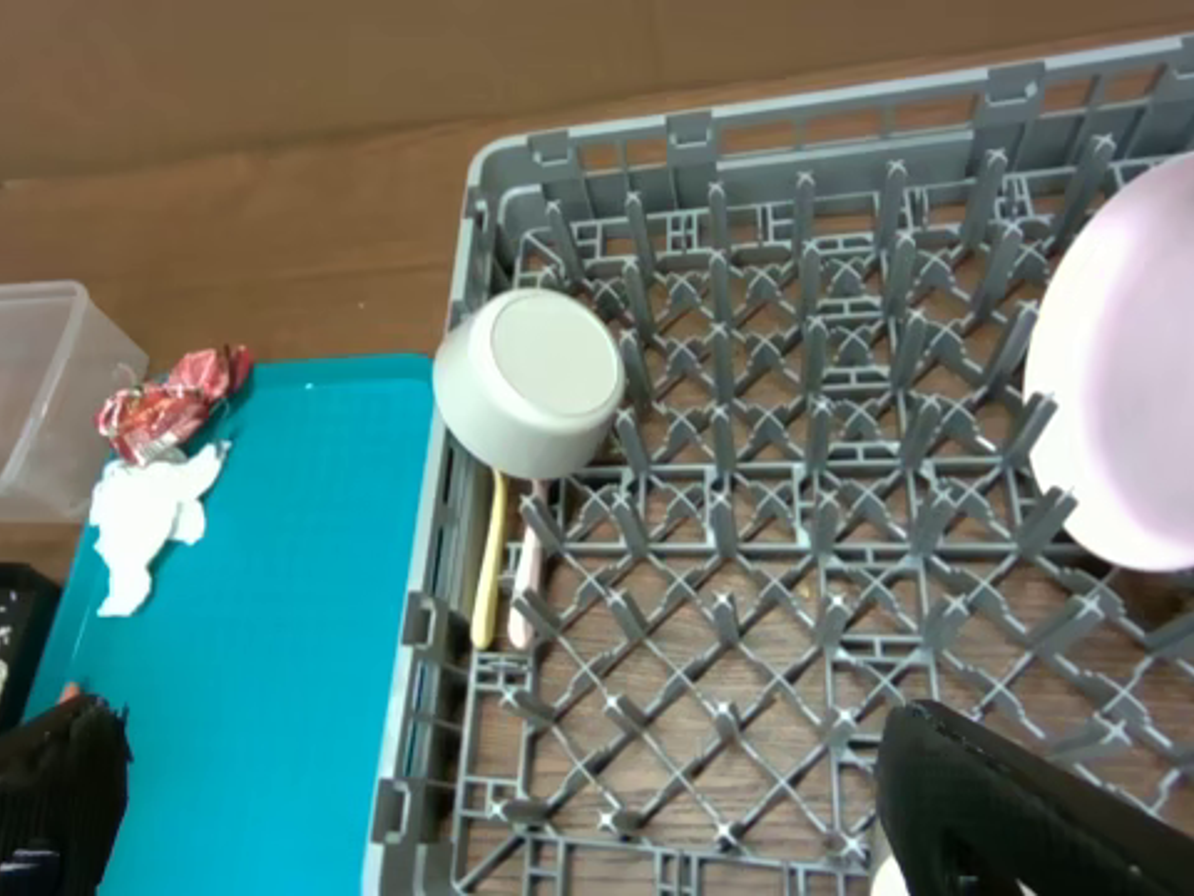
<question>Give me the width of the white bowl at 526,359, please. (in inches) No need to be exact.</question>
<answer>approximately 4 in</answer>
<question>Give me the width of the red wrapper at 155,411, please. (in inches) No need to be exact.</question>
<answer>approximately 2 in</answer>
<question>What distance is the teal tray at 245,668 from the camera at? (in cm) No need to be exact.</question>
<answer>approximately 55 cm</answer>
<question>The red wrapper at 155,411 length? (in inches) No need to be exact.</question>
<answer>approximately 5 in</answer>
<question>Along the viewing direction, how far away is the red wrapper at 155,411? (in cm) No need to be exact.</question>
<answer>approximately 62 cm</answer>
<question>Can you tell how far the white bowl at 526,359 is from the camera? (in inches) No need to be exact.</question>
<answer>approximately 18 in</answer>
